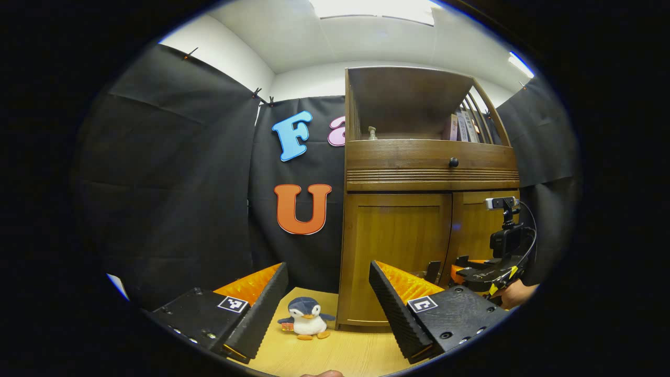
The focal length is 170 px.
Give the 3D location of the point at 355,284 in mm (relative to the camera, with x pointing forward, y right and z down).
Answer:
(366, 55, 275)

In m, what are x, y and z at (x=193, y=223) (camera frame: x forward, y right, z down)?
(0.473, -0.552, 0.147)

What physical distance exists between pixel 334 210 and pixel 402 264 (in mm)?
471

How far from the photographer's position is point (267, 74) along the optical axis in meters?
1.300

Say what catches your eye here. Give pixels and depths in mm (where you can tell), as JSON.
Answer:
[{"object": "pale wooden tabletop", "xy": [335, 356]}, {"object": "round black knob", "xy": [453, 162], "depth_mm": 320}]

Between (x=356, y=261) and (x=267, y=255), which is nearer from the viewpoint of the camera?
(x=356, y=261)

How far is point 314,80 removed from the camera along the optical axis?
127.8cm

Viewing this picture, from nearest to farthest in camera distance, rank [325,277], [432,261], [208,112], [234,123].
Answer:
1. [432,261]
2. [208,112]
3. [234,123]
4. [325,277]

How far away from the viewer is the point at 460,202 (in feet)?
1.048

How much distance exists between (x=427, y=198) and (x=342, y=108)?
32.62 inches

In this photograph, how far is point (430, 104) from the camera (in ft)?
1.961

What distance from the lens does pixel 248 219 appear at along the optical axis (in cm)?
80.9

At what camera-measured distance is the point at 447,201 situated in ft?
1.093

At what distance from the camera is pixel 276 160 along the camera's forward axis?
0.851 m

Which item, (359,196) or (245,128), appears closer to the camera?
(359,196)

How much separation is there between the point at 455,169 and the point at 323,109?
33.10 inches

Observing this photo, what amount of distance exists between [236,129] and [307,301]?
86.6cm

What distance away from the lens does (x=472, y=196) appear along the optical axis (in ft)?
1.020
